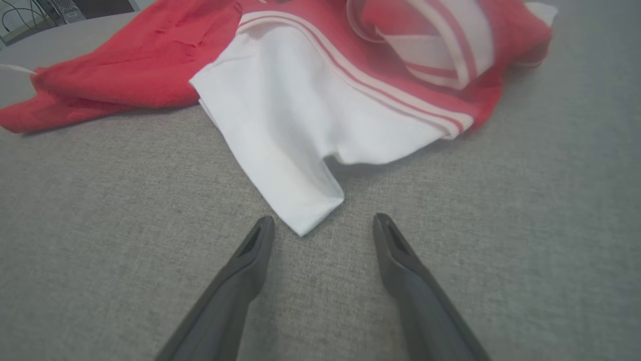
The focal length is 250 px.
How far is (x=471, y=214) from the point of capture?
0.327ft

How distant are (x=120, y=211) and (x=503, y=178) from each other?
0.595ft

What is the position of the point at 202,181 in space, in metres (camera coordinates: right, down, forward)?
(-0.059, 0.001, 0.124)

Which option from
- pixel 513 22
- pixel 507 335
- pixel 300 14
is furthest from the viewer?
pixel 300 14

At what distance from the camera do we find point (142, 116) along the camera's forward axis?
16.0cm

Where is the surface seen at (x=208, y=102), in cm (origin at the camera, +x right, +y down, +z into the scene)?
(-5.9, -4.1, 13.1)

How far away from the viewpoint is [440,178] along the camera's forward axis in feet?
0.362

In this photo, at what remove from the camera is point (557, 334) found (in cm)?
7.6

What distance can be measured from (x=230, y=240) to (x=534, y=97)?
0.178 meters

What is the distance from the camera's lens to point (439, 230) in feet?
0.320

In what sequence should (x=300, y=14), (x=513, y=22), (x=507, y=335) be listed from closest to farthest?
(x=507, y=335), (x=513, y=22), (x=300, y=14)

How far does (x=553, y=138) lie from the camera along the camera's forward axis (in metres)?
0.119

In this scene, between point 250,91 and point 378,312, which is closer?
point 378,312

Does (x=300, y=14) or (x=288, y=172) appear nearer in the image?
(x=288, y=172)

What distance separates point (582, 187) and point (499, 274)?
0.196 ft

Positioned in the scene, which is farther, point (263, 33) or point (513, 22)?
point (263, 33)

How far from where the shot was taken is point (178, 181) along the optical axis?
126mm

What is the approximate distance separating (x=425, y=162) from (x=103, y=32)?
1.393ft

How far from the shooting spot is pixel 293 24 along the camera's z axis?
0.136 meters

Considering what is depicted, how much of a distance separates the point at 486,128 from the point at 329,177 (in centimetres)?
8.8

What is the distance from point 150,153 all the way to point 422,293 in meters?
0.151

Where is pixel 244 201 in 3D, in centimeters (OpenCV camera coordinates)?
(-3.4, 1.0, 11.4)

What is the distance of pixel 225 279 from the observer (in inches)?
2.78
